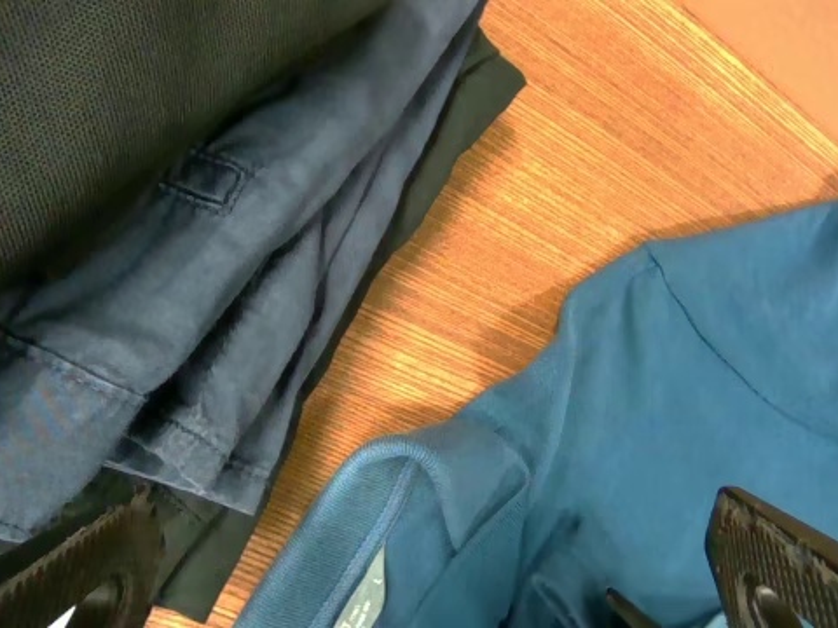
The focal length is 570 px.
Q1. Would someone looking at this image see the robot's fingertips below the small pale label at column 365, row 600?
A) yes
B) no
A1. B

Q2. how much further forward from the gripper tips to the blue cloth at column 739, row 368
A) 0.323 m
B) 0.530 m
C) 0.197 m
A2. C

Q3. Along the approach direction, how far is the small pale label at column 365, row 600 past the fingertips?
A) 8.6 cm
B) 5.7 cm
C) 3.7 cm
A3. A

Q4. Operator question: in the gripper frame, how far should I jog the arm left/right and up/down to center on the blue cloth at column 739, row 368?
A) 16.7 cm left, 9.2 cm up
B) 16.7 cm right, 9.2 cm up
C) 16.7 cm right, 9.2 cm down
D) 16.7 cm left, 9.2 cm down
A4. C

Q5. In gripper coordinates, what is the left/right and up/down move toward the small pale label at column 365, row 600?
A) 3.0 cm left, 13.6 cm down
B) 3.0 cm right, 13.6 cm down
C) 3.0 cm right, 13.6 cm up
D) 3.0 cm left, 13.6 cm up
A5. A

